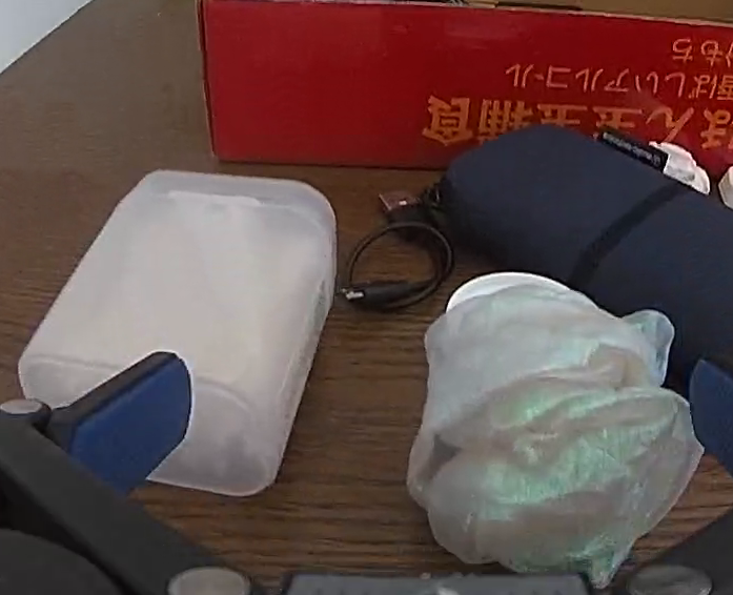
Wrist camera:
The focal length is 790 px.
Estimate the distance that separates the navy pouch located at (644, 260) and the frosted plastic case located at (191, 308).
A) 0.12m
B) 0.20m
A) 0.12m
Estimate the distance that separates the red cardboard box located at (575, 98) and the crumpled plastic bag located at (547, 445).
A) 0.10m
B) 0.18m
B) 0.18m
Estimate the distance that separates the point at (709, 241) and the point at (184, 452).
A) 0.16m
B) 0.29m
A) 0.16m
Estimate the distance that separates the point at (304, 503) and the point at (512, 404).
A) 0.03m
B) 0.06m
B) 0.06m
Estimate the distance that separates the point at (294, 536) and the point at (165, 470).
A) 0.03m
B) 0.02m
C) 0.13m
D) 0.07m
A) 0.03m
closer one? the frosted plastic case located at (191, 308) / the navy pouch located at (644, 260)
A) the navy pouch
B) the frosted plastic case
B) the frosted plastic case
